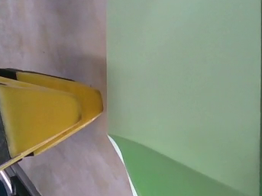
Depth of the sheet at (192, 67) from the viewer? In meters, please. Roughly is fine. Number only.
0.13
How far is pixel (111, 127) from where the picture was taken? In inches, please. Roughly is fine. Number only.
8
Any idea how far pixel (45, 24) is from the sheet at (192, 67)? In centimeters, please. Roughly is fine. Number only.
18
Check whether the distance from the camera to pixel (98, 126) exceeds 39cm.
no
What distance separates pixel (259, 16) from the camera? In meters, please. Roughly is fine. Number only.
0.10
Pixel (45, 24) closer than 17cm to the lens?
no
